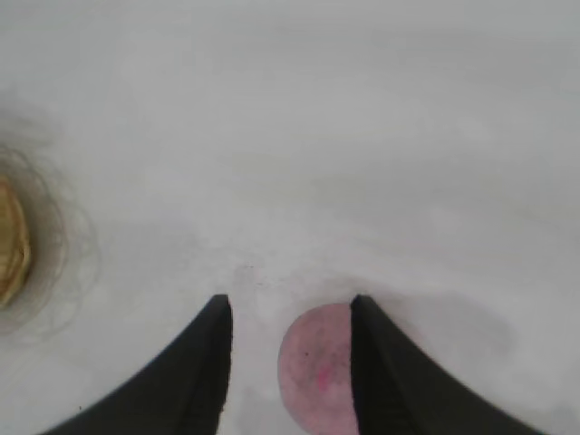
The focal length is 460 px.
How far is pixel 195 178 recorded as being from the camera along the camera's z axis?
0.304 meters

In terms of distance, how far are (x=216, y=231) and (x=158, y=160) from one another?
0.231 feet

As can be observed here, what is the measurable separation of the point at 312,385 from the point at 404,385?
16.0 cm

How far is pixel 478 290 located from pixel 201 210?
16.8cm

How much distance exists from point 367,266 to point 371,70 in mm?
127

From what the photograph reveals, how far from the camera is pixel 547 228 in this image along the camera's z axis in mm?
238

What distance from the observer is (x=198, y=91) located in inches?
12.89

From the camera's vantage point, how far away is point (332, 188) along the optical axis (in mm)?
276

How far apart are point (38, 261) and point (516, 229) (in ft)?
0.971

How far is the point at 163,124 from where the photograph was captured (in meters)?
0.326

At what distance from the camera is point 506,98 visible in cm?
26.6

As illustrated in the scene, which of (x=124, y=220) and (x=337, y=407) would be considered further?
(x=124, y=220)

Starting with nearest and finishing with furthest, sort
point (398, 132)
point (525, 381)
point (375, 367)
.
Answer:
point (375, 367), point (525, 381), point (398, 132)

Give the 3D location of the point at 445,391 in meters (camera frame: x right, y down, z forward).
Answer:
(0.026, 0.031, 0.079)

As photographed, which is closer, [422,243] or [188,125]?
[422,243]

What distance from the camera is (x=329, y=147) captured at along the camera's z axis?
0.938 ft

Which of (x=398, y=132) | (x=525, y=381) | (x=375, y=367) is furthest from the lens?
(x=398, y=132)

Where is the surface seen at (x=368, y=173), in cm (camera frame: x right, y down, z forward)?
(4.4, -2.0, 27.3)

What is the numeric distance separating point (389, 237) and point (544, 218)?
78 mm

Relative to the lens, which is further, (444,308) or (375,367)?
(444,308)

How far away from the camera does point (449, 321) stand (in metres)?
0.236

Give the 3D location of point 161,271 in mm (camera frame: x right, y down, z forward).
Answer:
(-81, 39, 288)

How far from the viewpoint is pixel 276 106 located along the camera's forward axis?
30.6 cm
